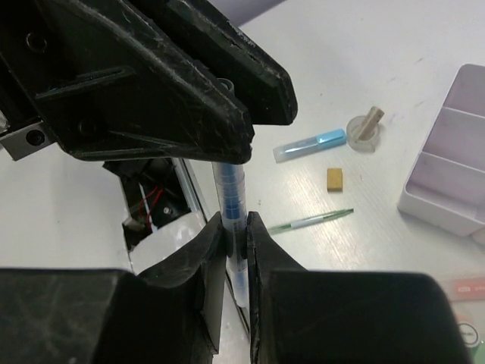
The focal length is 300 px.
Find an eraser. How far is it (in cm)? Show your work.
Position in the image: (334, 178)
Opposite edges: (334, 167), (334, 191)
Span in the image = 191 - 167 = 24 px
Physical span ≈ 3.6 cm
Depth = focal length * physical span / span in the image = 300 * 3.6 / 24 = 45.0 cm
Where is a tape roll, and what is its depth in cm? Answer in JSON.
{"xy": [364, 132], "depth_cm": 44.5}
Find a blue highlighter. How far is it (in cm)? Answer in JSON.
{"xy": [311, 144], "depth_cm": 47.9}
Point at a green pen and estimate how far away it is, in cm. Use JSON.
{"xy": [311, 221], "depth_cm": 44.2}
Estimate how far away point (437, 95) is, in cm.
46.1
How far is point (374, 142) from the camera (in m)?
0.452
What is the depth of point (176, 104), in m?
0.073
